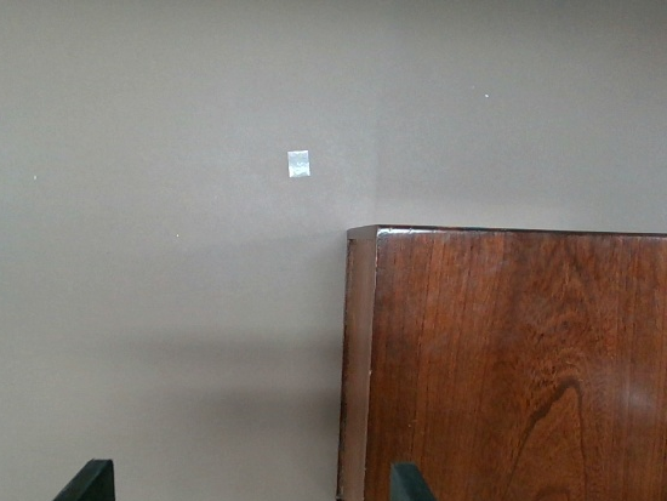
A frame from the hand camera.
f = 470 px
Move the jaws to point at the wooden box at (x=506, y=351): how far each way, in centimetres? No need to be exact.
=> Move 18cm right and 0cm up to align with the wooden box at (x=506, y=351).
